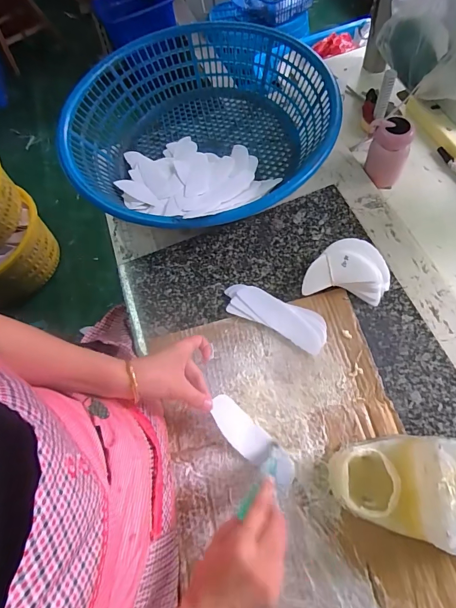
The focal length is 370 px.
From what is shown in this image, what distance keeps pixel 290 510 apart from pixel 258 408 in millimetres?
126

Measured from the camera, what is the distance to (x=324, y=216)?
26.14 inches

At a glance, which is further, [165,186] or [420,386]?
[165,186]

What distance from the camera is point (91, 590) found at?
303 millimetres

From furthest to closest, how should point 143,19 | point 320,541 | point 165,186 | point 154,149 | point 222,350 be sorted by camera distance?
point 143,19, point 154,149, point 165,186, point 222,350, point 320,541

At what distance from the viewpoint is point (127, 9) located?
155.1 cm

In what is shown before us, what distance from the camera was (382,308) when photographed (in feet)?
1.956

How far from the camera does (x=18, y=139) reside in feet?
5.925

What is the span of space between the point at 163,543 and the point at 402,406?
0.354m

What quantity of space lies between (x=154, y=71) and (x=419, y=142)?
0.608 metres

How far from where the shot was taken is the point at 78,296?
5.270ft

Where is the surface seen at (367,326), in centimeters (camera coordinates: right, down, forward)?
(22.6, 3.2, 59.2)

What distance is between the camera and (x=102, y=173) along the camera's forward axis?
695mm

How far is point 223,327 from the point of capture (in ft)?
2.015

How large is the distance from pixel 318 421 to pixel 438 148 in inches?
24.36

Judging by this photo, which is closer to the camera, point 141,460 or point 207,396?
point 141,460

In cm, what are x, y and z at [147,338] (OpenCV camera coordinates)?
(-12.9, 5.0, 63.5)

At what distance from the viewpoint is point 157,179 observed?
0.694 meters

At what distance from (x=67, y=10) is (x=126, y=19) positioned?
2.772 feet

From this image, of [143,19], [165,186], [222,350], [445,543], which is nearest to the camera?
[445,543]

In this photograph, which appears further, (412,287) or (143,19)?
(143,19)

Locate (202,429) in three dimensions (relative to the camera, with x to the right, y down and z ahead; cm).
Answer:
(-3.4, 17.3, 57.1)

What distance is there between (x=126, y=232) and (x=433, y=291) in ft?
1.888
